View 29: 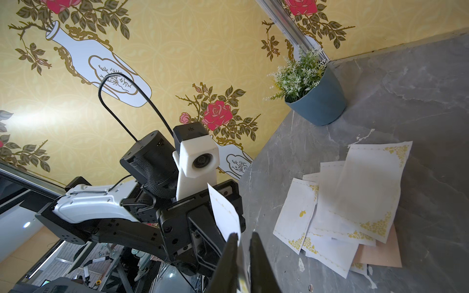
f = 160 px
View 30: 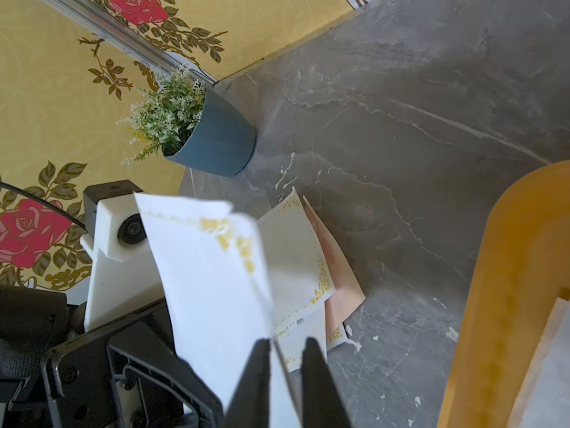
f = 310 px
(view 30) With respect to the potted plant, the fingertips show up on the right side of the frame.
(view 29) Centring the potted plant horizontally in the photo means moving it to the left.
